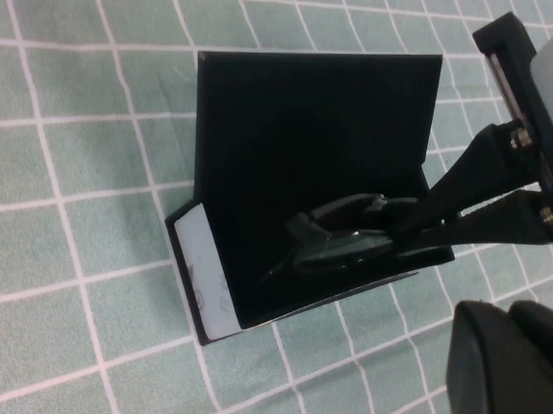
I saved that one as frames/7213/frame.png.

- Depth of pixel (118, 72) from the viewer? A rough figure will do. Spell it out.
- three hundred twenty-one millimetres
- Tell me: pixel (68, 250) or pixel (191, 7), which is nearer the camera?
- pixel (68, 250)
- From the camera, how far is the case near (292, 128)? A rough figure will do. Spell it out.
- two hundred ninety millimetres
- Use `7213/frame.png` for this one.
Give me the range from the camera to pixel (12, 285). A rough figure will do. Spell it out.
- two hundred fifty-six millimetres
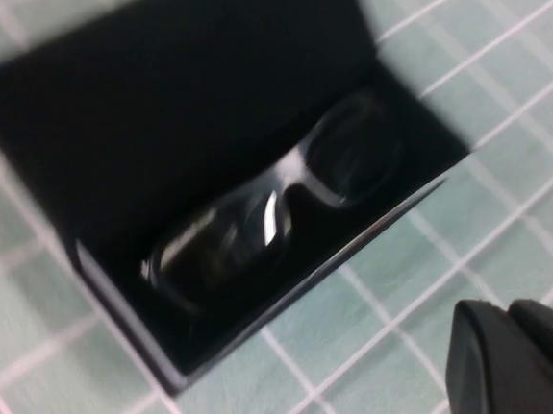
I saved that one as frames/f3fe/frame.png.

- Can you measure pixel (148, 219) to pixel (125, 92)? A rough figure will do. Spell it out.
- forty-six millimetres
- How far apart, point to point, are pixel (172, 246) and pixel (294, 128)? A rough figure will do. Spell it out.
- seventy-two millimetres
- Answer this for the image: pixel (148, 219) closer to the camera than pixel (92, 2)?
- yes
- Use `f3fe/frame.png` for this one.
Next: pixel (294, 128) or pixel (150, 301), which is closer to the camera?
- pixel (150, 301)
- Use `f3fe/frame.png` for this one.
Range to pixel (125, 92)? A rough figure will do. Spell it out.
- two hundred eight millimetres
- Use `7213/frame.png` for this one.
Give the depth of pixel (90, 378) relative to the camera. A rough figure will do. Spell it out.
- two hundred sixty millimetres
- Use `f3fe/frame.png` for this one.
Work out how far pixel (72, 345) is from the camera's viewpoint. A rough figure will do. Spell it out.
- two hundred twenty-seven millimetres
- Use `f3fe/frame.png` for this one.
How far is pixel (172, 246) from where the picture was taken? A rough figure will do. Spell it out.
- two hundred eleven millimetres
